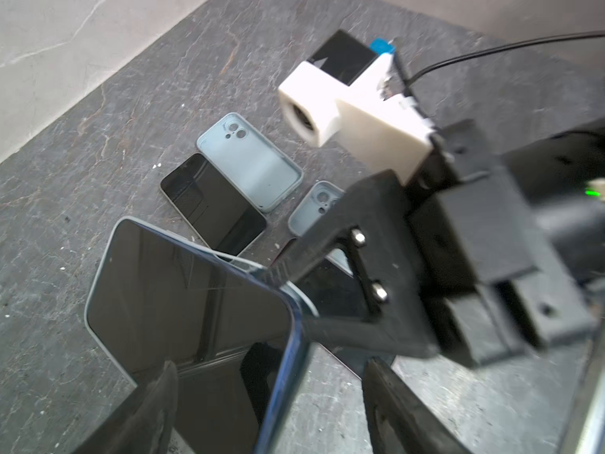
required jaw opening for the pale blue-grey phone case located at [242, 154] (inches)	3.0
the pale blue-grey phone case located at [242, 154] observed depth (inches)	14.3
